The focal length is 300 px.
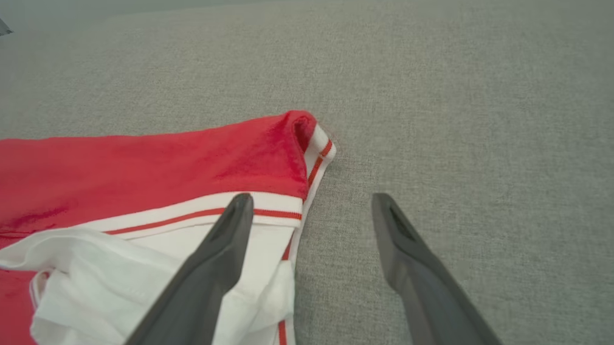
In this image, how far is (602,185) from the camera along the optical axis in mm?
156

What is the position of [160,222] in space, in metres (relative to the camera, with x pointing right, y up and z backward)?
(-0.084, -0.029, -0.171)

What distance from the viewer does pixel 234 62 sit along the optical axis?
0.267 m

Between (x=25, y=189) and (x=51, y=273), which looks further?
(x=25, y=189)

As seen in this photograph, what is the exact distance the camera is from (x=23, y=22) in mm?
829

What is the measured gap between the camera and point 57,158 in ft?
0.686

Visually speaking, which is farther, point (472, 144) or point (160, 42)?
point (160, 42)

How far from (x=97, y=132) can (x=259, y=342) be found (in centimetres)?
21.7

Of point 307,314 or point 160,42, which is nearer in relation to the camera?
point 307,314

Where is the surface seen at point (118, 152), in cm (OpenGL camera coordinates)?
(-13.1, 1.4, -20.6)

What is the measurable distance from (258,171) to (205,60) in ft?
0.528

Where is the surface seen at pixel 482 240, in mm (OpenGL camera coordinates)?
(87, -34, -150)

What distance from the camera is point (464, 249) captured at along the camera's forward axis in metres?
0.149

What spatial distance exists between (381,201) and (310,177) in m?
0.079

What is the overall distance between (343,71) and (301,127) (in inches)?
3.85

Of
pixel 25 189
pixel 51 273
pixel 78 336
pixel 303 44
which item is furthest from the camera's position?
pixel 303 44

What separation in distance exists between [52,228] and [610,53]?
0.407 m

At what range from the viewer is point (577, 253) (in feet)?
0.459

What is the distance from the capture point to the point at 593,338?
0.121m

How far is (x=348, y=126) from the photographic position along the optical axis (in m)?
0.203

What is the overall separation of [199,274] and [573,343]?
0.507ft

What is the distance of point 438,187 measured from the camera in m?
0.169

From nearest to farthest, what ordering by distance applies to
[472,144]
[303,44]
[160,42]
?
1. [472,144]
2. [303,44]
3. [160,42]
